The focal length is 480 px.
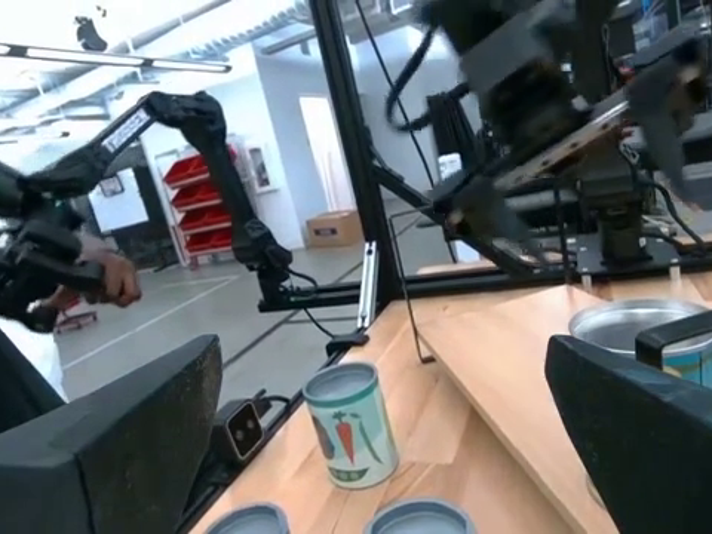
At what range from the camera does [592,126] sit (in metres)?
0.31

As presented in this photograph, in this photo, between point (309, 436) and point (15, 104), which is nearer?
point (309, 436)

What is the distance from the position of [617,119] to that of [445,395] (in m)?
0.31

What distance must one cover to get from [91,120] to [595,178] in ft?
16.38

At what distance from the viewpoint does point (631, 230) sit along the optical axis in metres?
0.67

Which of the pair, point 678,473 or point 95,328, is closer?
point 678,473

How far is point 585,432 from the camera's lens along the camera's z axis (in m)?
0.09

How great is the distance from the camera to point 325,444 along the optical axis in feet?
1.27

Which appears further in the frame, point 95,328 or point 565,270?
point 95,328

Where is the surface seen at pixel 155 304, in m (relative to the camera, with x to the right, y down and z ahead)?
(-1.820, 0.343, 4.304)

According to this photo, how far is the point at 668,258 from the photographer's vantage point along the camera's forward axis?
25.54 inches

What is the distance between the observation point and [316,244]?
527.3 cm

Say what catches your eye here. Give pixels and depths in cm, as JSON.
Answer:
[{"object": "cardboard box", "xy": [331, 230], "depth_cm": 515.6}]

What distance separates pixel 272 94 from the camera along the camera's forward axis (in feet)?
16.62

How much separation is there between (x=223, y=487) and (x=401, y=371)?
0.776 feet

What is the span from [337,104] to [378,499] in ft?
2.04

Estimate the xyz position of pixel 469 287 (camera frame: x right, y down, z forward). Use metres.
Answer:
(0.185, 0.033, 0.789)

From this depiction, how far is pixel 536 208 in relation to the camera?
103.2cm
